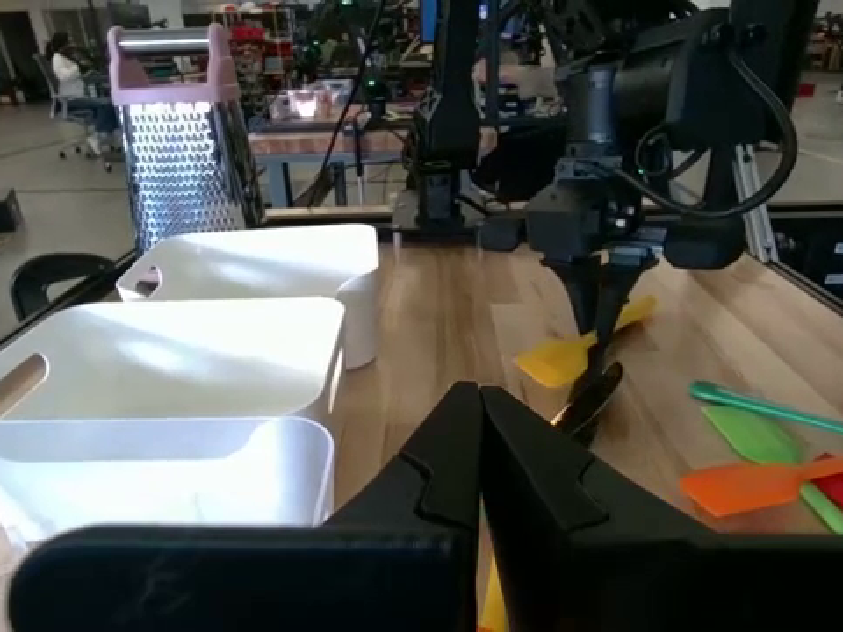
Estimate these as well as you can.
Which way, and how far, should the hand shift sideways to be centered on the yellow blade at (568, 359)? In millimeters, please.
99 mm right
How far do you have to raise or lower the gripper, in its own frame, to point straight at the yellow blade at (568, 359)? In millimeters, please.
120 mm down
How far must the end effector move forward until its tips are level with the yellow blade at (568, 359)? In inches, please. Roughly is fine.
12 in
